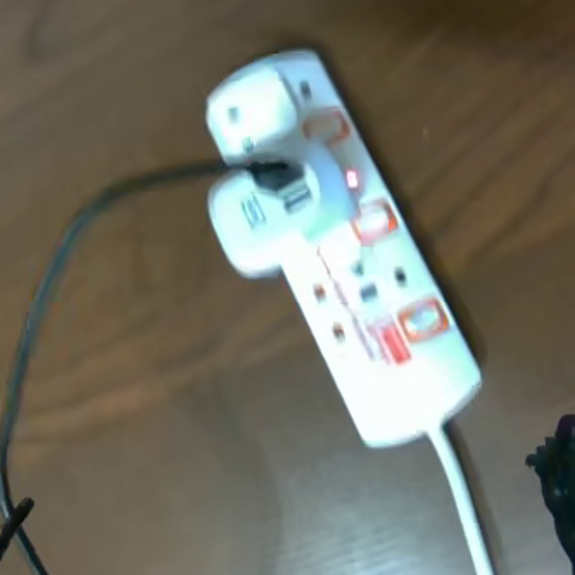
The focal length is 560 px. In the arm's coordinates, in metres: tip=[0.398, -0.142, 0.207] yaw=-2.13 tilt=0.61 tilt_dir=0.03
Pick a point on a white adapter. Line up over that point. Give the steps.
White adapter: at (309, 227)
Spot straight below the gripper: (388, 375)
Offset right in the picture ≈ -0.032 m
Offset up in the picture ≈ 0.070 m
Picture right, in the arm's axes = (cos(yaw), sin(yaw)) = (cos(-2.13), sin(-2.13)) = (-0.531, -0.848)
Picture up, in the arm's axes = (-sin(yaw), cos(yaw)) = (0.848, -0.531)
Move = offset right × picture right + offset up × picture up = -0.032 × (-0.531, -0.848) + 0.070 × (0.848, -0.531) = (0.076, -0.010) m
New position = tip + move = (0.398, -0.142) + (0.076, -0.010) = (0.474, -0.152) m
Length of the move = √(0.076² + (-0.010)²) = 0.077 m
Lined up to begin with (within 0.02 m)? 0.077 ≥ 0.02, so no
